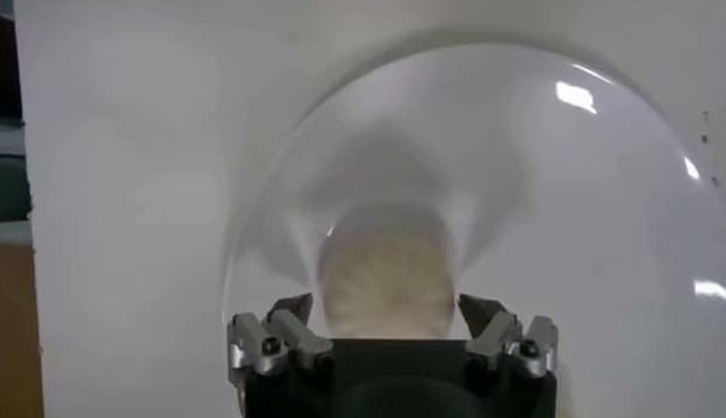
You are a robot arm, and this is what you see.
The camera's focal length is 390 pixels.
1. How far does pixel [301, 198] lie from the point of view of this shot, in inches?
9.4 inches
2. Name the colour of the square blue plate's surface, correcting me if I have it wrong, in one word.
White
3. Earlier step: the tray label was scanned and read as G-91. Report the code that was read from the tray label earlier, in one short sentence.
The tray label read G-91.
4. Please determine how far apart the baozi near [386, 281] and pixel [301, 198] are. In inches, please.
2.9 inches
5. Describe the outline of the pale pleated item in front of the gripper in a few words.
Round, with radiating pleats
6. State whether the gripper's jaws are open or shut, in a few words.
The jaws are open
